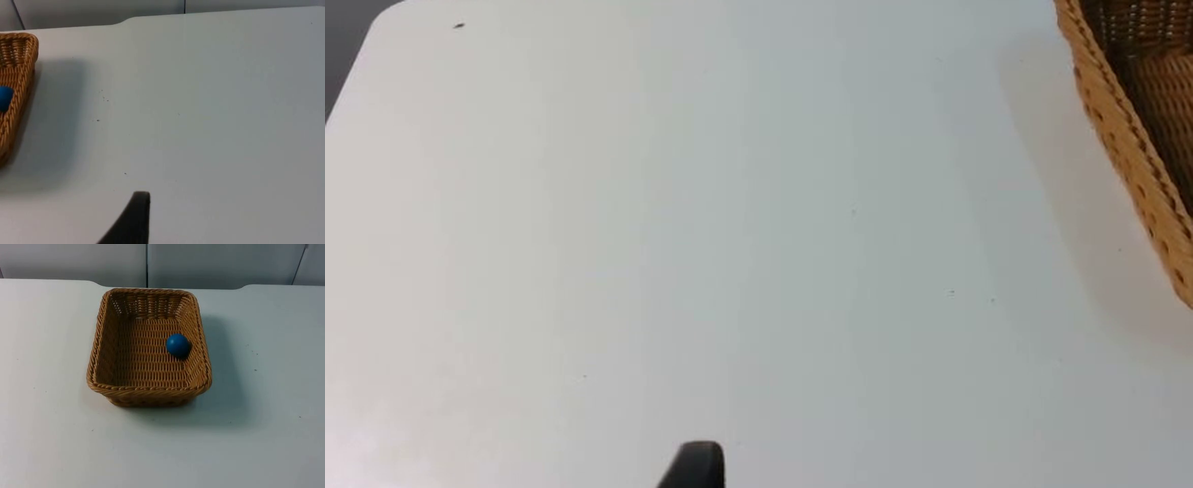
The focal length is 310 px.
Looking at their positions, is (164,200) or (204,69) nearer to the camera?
(164,200)

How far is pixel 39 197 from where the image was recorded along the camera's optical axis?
1.423ft

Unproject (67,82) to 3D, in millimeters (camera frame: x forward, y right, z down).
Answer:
(593, -181, -93)

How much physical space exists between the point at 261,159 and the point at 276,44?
301 mm

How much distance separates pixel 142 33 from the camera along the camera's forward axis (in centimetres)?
69.2

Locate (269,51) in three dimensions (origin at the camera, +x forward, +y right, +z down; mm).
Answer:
(629, 216, -160)

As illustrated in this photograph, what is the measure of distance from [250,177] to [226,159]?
0.04 m

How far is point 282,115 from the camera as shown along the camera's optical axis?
515mm

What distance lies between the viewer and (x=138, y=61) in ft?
2.06

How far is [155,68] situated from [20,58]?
0.850 ft

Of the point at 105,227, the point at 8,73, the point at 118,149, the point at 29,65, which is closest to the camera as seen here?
the point at 105,227

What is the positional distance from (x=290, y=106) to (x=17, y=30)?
0.66 meters

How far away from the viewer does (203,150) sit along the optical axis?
474mm

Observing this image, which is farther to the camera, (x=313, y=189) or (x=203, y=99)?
(x=203, y=99)

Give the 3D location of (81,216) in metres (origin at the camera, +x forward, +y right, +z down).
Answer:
(0.413, -0.107, 0.113)

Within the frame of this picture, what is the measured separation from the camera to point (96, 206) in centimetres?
42.1

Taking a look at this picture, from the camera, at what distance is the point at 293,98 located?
0.54m

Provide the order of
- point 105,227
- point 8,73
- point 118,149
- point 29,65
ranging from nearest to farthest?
point 105,227 → point 118,149 → point 29,65 → point 8,73

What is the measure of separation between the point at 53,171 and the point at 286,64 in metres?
0.46

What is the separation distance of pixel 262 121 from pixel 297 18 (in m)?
0.34

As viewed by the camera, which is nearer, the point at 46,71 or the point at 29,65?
the point at 29,65

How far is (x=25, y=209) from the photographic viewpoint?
42.3cm

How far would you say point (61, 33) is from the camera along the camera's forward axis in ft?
2.31
